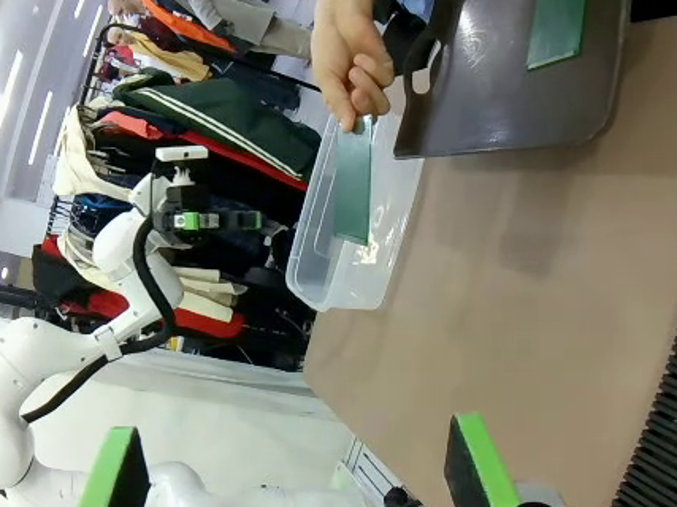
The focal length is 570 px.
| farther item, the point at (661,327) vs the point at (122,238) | The point at (122,238). |
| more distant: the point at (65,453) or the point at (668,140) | The point at (65,453). |
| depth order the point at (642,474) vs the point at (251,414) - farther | The point at (251,414). |
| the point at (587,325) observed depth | 52.1 cm. |
